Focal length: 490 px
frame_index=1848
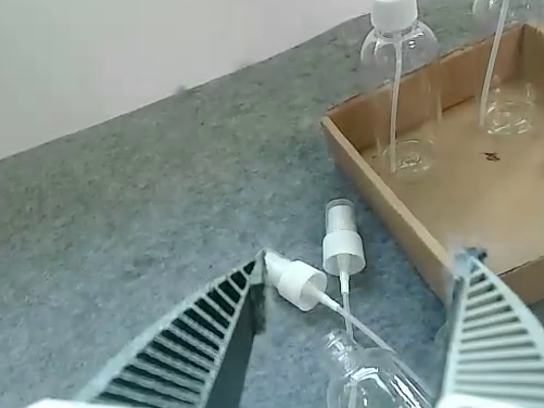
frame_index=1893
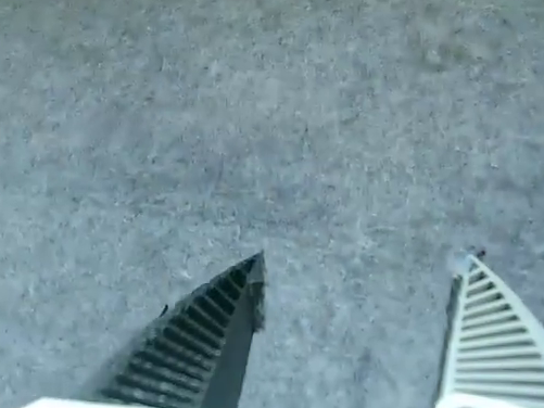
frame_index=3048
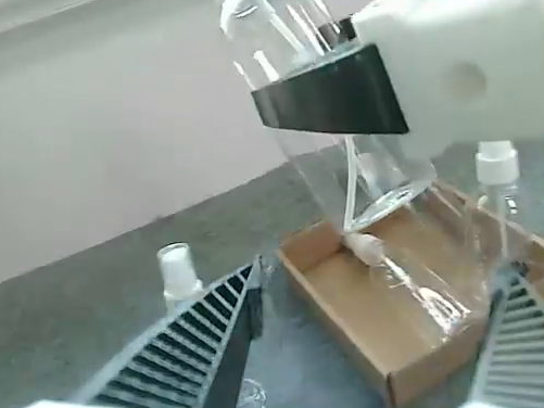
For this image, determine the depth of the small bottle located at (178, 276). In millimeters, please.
270 mm or so.
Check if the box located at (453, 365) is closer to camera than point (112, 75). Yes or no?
yes
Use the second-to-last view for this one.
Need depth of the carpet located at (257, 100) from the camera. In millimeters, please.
Close to 254 mm.
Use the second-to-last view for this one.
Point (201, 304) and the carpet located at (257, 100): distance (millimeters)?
About 162 mm, straight-line.
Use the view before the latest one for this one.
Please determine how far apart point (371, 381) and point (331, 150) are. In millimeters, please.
Roughly 106 mm in a straight line.
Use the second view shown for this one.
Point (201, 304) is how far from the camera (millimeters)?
111 mm, roughly.
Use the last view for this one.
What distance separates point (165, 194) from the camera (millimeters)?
I'd say 552 mm.
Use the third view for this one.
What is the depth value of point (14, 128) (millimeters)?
472 mm or so.
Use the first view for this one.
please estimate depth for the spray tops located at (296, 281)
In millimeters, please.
I'd say 260 mm.
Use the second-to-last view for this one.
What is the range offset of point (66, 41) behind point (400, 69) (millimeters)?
Estimated 61 mm.
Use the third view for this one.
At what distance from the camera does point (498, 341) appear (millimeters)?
90 mm.
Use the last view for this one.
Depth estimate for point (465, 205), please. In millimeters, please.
Roughly 421 mm from the viewpoint.
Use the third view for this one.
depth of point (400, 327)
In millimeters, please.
Depth: 358 mm.
